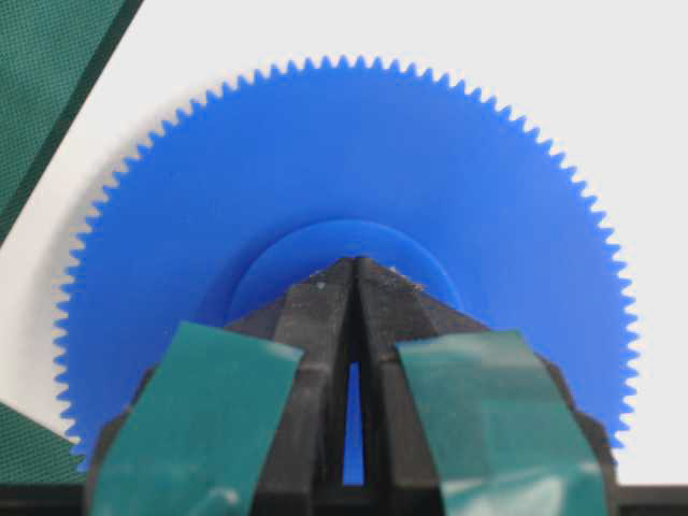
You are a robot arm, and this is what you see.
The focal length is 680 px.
[request] what depth is the large gear near <356, 184> at
(Unit: cm)
[reply] approximately 14.1cm
[request] Give the depth of the point at <173, 289> relative to the camera. (Unit: cm)
[reply] approximately 14.0cm
[request] What's the camera depth reading for the point at <233, 209>? (Unit: cm)
[reply] approximately 14.0cm
